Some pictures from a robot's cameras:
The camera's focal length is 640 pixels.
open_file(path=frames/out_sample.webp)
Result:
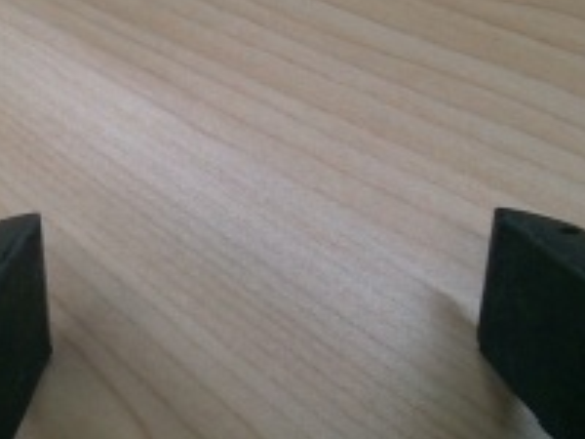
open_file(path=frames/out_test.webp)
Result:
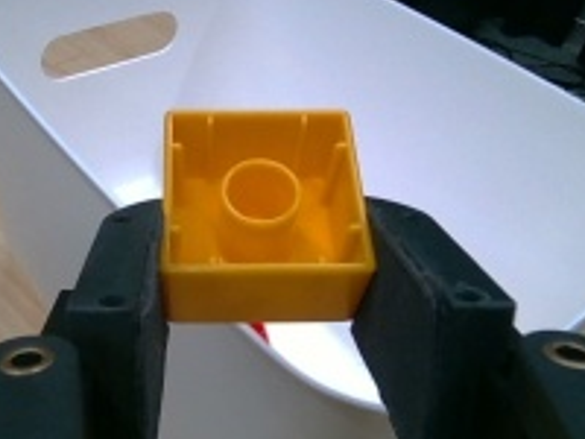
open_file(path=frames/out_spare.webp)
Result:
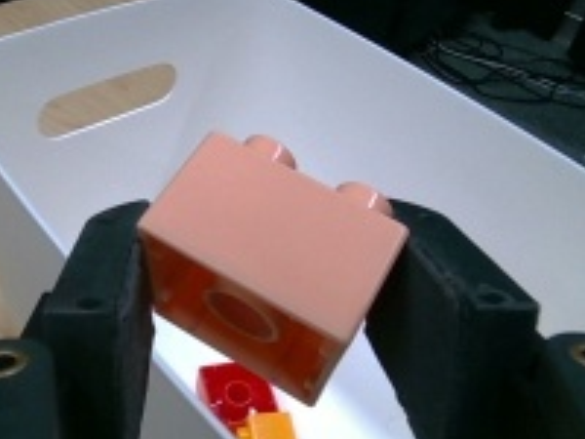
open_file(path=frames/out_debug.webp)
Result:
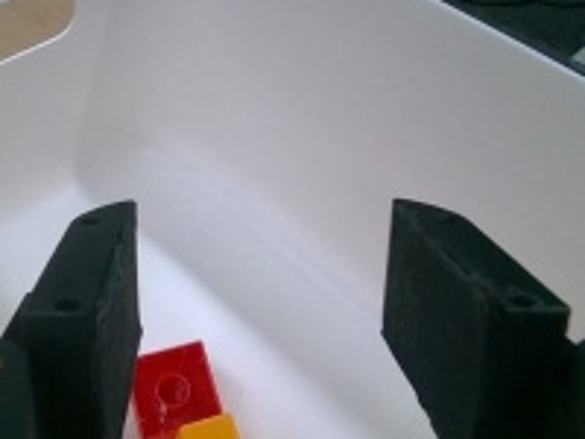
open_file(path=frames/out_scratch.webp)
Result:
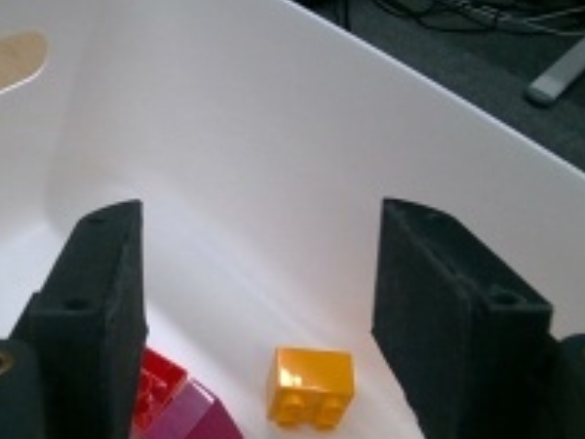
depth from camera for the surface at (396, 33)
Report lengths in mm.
1785 mm

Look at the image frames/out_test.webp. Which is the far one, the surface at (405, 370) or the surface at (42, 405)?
the surface at (405, 370)

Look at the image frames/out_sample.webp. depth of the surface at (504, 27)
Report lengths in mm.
145 mm

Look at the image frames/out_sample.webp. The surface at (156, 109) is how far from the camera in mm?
125 mm

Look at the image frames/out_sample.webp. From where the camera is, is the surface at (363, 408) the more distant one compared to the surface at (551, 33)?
no

